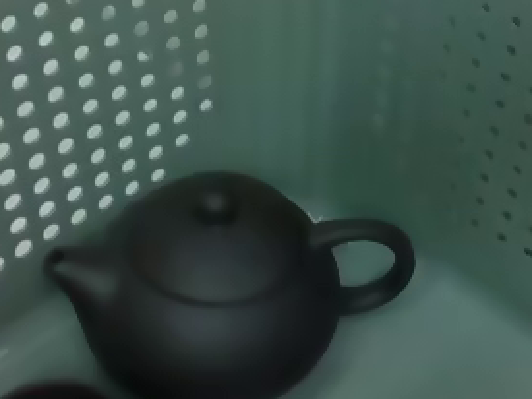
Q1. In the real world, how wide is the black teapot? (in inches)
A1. About 3.2 inches.

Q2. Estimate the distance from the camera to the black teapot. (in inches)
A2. Maybe 13.1 inches.

